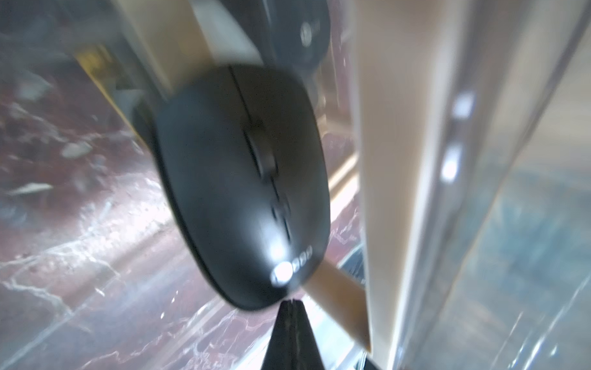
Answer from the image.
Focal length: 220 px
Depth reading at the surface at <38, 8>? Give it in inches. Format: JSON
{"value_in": 3.7}
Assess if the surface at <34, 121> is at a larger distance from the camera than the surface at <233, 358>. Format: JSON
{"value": false}
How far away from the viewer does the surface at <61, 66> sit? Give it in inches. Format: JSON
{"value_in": 4.1}
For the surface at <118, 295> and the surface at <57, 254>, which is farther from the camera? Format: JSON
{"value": "surface at <118, 295>"}
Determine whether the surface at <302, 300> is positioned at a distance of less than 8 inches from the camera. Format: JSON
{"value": false}
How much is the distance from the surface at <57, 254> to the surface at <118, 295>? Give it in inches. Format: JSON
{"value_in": 2.0}
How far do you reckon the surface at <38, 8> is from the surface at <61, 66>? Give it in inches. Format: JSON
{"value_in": 0.9}
